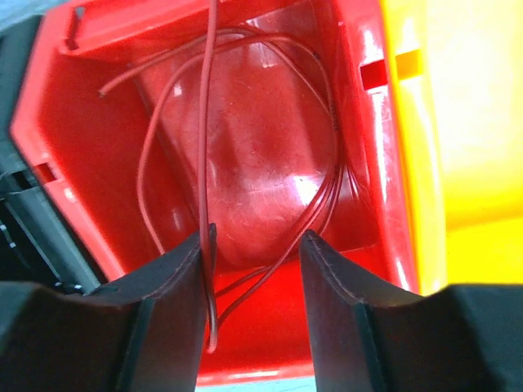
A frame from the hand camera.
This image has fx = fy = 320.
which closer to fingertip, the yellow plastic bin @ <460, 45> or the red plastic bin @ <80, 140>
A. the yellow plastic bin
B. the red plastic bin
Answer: B
